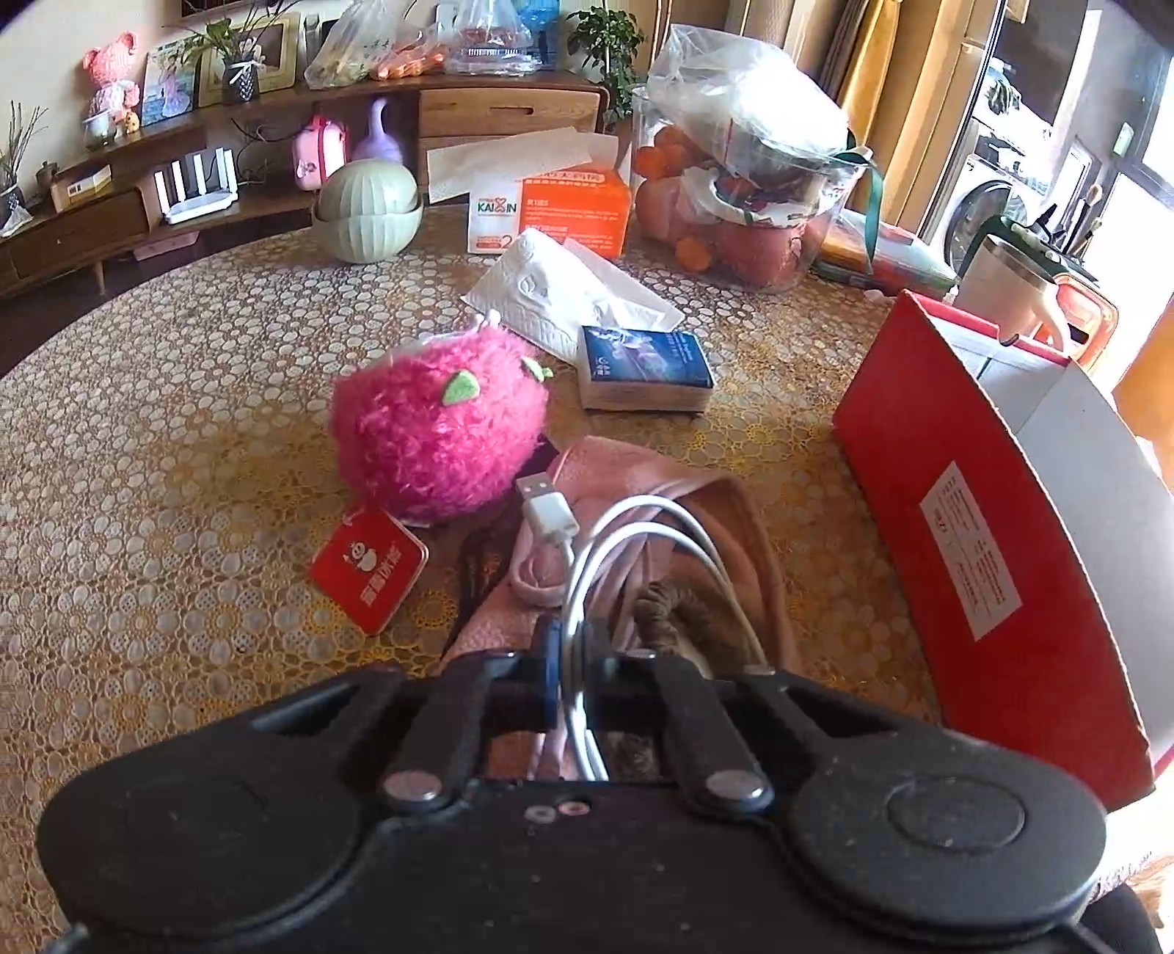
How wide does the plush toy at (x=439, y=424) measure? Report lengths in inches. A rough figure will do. 4 in
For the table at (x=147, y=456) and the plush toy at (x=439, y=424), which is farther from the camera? The table
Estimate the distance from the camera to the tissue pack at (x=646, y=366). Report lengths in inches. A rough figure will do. 12 in
